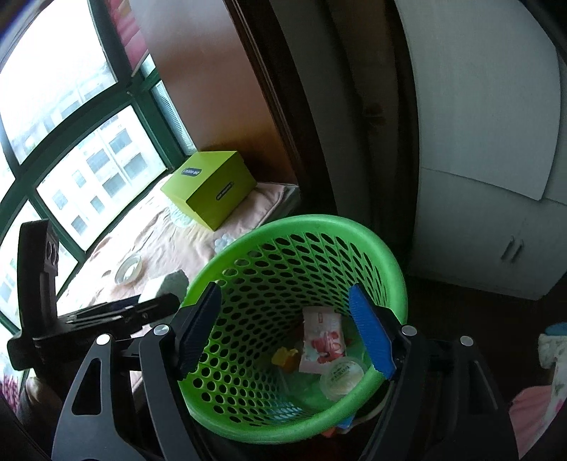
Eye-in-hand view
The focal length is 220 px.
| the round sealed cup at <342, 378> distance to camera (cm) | 25.0 |
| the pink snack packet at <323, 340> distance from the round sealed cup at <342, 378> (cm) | 7.7 |
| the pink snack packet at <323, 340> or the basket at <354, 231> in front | basket |
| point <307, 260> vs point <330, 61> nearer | point <307, 260> |
